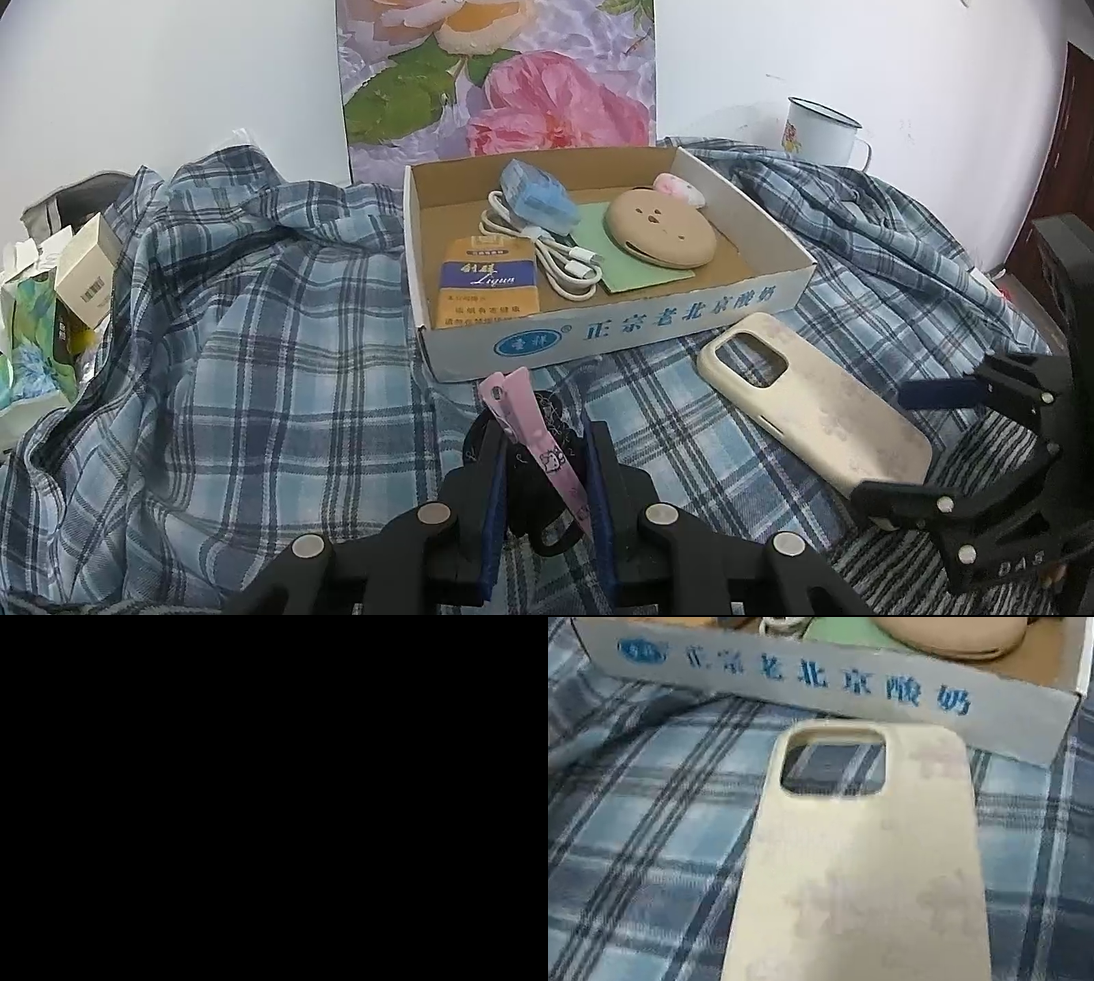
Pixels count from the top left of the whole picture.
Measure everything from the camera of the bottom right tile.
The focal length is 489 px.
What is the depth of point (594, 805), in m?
0.180
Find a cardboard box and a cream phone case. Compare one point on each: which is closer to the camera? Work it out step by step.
Cardboard box: pixel (837, 689), depth ≈ 18.3 cm
Cream phone case: pixel (860, 926), depth ≈ 12.9 cm
Comparison: 12.9 < 18.3
Closer to the camera: cream phone case
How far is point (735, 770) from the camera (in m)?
0.185
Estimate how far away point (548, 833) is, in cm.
17.3
